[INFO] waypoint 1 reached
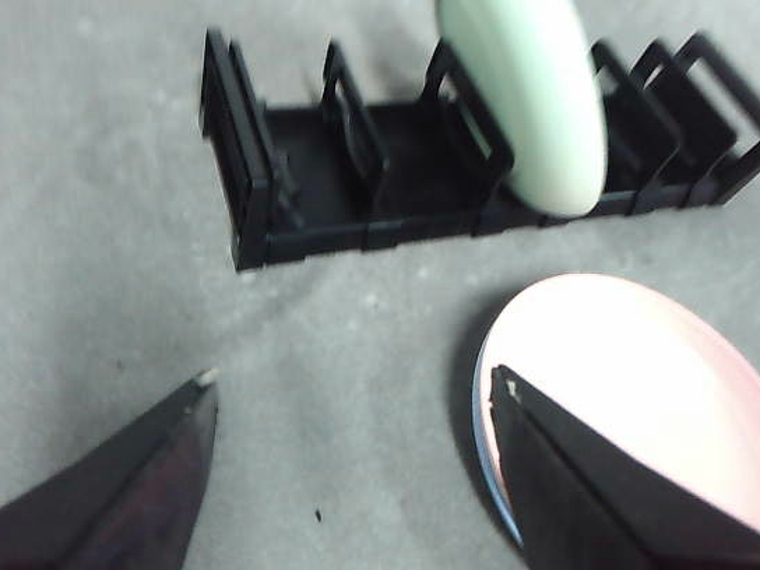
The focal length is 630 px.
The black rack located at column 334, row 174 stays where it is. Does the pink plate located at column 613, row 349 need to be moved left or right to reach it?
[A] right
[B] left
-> [B]
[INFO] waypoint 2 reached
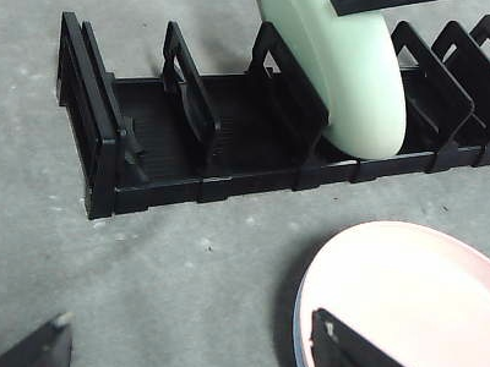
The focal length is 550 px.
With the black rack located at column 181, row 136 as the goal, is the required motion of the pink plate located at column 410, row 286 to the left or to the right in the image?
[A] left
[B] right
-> [A]
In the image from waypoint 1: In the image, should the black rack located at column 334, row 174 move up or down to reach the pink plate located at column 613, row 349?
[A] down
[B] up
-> [A]
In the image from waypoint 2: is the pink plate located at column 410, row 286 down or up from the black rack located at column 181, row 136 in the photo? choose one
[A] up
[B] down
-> [B]
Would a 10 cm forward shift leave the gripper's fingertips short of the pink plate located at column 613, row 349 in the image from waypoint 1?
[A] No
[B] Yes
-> [B]
